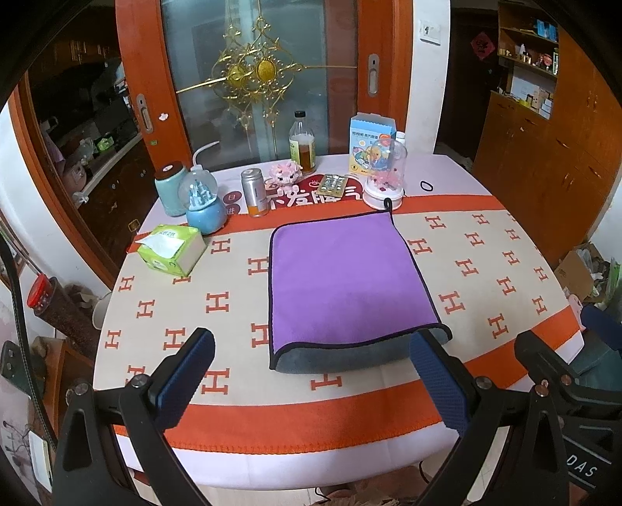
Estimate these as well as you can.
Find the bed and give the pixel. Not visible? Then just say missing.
missing
Judging by depth only, is pixel (292,157) nearer to the viewer than pixel (381,329)? Answer yes or no.
No.
How far off is the folded towel near (342,280) from pixel (497,256) in cm? Roughly is fine. Say it as you would aloud. Not visible? Then just say missing.
Forty-one centimetres.
